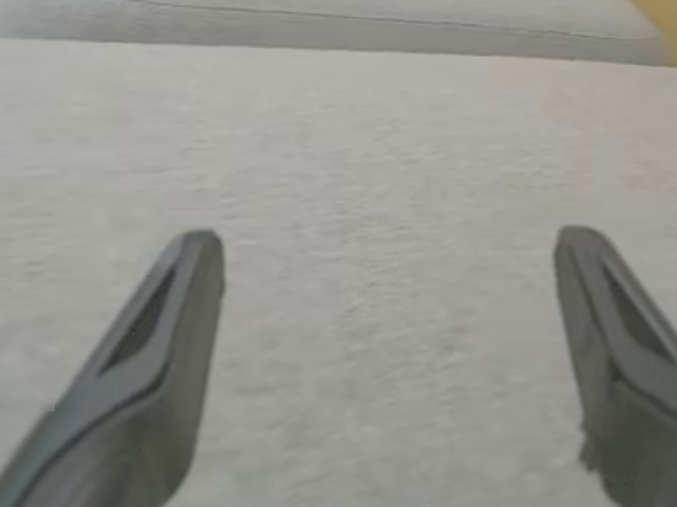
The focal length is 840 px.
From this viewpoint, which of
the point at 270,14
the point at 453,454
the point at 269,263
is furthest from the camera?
the point at 270,14

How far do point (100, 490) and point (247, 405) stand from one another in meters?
0.106

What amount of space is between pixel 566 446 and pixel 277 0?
0.407m

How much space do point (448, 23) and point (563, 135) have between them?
0.274 metres

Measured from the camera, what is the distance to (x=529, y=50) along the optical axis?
62.5cm

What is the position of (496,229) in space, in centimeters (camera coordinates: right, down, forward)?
(4.8, -0.7, 25.3)

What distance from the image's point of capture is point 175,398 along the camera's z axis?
3.32 inches

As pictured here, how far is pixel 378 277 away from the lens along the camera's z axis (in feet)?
0.731

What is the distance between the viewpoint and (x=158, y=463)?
83 millimetres

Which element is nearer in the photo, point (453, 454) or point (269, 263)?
point (453, 454)

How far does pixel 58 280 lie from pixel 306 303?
58 mm

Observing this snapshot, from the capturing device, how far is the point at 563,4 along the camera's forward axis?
64.8cm

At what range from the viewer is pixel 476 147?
0.984ft

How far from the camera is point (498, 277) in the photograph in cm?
23.4

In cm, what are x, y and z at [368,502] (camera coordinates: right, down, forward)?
(0.6, 4.8, 16.6)

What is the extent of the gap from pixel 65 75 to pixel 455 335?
0.175 metres

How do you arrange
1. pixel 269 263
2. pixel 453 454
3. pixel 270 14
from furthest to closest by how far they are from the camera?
pixel 270 14, pixel 269 263, pixel 453 454

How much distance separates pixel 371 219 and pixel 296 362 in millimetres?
66

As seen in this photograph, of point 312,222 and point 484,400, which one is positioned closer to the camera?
point 484,400

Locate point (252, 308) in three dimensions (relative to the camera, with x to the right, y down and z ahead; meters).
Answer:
(-0.020, 0.013, 0.203)

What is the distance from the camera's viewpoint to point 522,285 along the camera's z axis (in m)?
0.234

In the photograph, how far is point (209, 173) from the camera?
250mm
